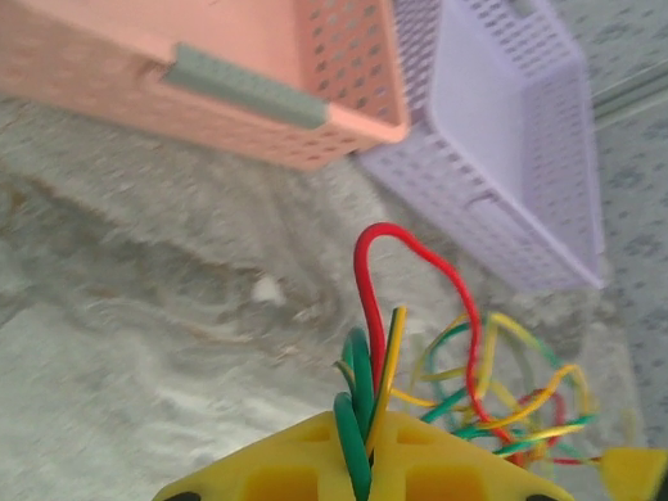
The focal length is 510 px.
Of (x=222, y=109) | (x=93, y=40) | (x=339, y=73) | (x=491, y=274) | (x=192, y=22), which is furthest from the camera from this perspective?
(x=491, y=274)

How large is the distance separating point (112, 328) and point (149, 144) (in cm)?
10.0

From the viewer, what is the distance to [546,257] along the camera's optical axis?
0.418 metres

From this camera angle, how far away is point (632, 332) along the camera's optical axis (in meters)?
0.726

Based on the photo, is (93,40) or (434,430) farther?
(93,40)

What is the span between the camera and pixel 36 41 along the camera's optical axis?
0.623 feet

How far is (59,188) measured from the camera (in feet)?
0.776

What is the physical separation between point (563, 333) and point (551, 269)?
15.1 centimetres

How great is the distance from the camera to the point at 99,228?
243 mm

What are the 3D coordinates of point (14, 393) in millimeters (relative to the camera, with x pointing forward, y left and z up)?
(203, 127, -57)

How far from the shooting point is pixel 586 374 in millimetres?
555

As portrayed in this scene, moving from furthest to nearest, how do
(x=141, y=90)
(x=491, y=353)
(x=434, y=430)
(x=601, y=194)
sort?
(x=601, y=194) > (x=491, y=353) > (x=141, y=90) > (x=434, y=430)

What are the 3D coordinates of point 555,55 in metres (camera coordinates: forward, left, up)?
(0.607, -0.273, 0.240)

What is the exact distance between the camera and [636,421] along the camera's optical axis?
61.8 cm

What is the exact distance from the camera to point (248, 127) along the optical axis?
0.889 feet

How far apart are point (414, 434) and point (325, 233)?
26.6 centimetres

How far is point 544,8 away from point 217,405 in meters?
0.551

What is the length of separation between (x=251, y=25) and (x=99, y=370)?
9.60 inches

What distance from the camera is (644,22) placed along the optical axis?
2.193 feet

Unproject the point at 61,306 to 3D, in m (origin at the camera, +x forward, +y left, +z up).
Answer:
(0.223, 0.119, -0.024)

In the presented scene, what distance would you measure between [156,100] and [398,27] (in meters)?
0.256

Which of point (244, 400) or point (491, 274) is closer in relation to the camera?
point (244, 400)

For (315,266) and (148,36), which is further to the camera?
(315,266)
